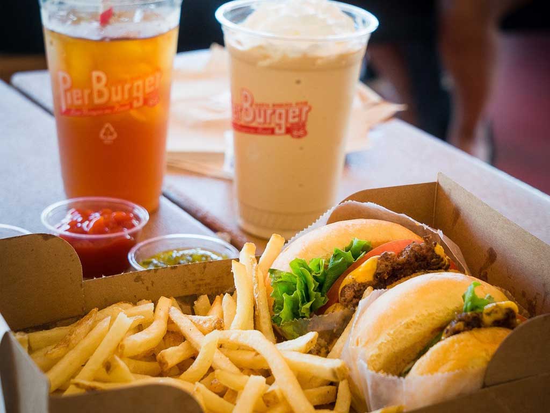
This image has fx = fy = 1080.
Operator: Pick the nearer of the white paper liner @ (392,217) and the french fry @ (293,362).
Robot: french fry
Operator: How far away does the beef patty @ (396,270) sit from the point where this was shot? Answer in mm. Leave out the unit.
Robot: 618
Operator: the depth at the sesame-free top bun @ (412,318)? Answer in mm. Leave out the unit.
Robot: 583
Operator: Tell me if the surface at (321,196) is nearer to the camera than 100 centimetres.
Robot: Yes
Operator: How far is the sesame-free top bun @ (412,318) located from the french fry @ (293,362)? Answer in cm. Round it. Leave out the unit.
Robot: 7
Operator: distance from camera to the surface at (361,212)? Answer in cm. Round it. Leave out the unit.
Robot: 70
